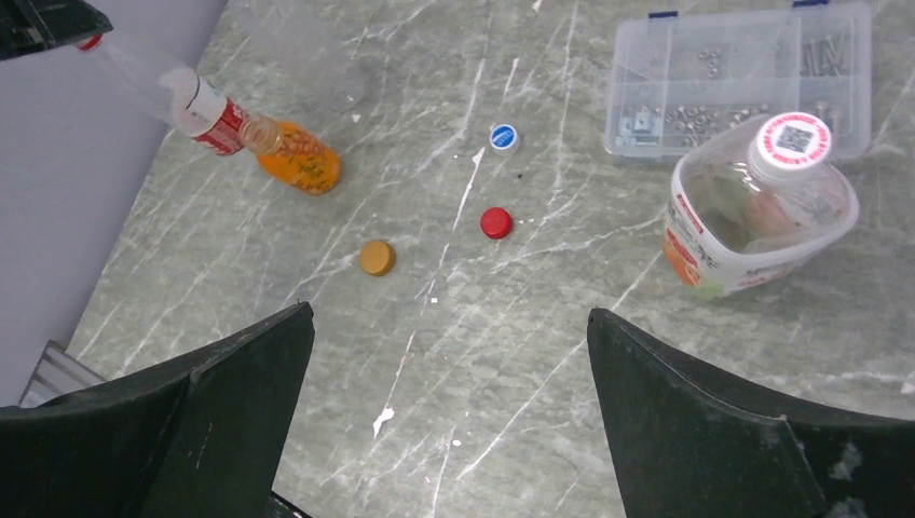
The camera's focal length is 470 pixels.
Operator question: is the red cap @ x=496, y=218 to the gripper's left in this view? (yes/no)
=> No
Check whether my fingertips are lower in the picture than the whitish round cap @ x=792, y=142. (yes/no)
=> Yes
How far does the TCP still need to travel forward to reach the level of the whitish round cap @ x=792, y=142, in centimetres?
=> 9.4 centimetres
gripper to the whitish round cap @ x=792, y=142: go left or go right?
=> Right
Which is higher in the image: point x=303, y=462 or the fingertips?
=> The fingertips
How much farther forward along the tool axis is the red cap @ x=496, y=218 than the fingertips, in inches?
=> 10.2 inches
